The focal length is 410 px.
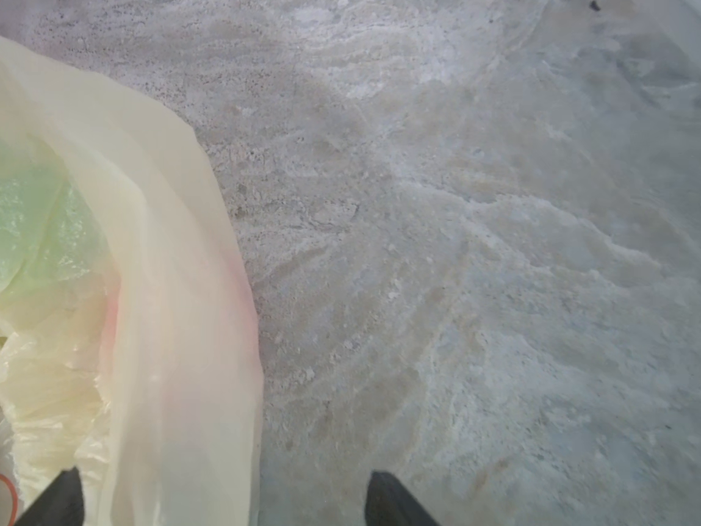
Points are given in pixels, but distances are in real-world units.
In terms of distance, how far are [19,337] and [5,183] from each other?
56 millimetres

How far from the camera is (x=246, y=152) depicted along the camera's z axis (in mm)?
240

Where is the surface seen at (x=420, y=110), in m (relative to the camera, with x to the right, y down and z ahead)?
(0.037, -0.085, 0.264)

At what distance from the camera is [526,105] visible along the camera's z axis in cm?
27.6

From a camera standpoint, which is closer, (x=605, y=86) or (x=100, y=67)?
(x=100, y=67)

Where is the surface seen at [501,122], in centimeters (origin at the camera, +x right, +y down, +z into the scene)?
(8.2, -7.6, 27.1)

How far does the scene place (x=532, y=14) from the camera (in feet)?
0.940

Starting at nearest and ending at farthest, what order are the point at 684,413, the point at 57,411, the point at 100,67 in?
the point at 57,411 → the point at 100,67 → the point at 684,413

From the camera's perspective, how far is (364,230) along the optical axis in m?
0.246

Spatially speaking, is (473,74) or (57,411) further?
(473,74)

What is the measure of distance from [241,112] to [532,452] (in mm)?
235

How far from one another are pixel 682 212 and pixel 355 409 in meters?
0.203

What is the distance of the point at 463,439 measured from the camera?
23.9cm

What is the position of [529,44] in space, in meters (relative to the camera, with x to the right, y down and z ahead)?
(0.100, -0.121, 0.283)

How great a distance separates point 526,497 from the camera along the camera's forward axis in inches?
9.48

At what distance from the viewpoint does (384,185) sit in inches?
9.93

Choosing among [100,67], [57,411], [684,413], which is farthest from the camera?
[684,413]

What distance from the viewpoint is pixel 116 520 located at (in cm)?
9.2

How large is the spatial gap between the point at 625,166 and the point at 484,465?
0.567ft

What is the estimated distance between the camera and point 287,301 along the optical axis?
23.1 cm

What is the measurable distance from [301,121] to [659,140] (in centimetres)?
19.9

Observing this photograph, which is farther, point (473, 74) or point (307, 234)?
point (473, 74)

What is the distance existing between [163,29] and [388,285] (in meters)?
0.205
